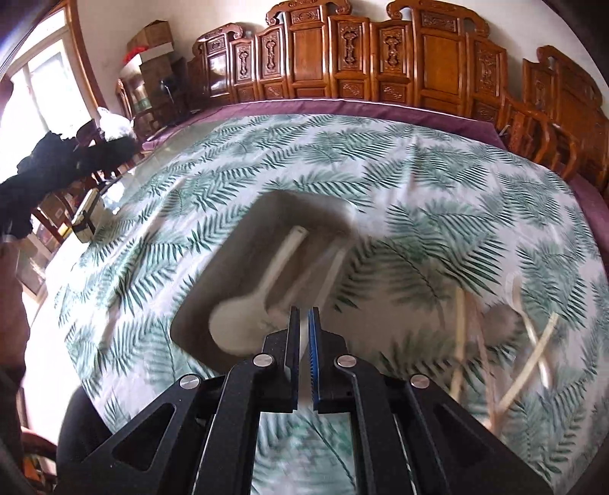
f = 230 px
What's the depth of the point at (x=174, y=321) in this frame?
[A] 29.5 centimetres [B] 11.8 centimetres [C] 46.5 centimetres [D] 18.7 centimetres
D
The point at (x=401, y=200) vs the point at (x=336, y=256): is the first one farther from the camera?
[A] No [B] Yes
B
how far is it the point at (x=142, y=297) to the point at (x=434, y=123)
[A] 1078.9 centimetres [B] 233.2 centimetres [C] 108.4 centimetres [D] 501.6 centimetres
C
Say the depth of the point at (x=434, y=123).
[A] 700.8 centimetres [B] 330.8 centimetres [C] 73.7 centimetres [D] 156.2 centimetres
C
